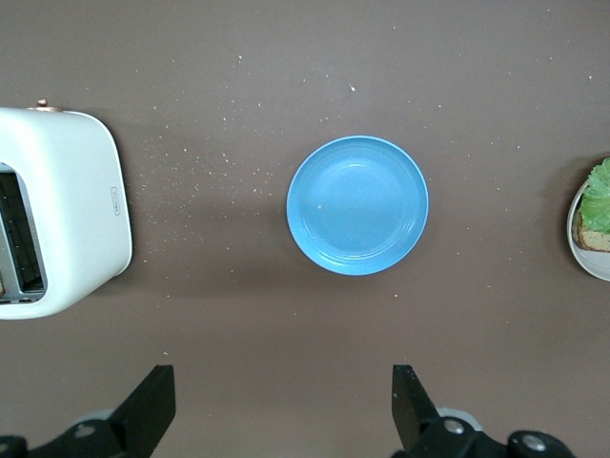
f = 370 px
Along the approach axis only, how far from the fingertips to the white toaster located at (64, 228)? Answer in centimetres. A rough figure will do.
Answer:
23 cm
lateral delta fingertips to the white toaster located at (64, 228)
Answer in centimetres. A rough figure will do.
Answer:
left: 25 cm
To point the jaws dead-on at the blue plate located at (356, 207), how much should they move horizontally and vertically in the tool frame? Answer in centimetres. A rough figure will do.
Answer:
right: 8 cm, up: 7 cm
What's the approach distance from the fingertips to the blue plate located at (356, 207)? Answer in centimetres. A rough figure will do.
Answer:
37 cm
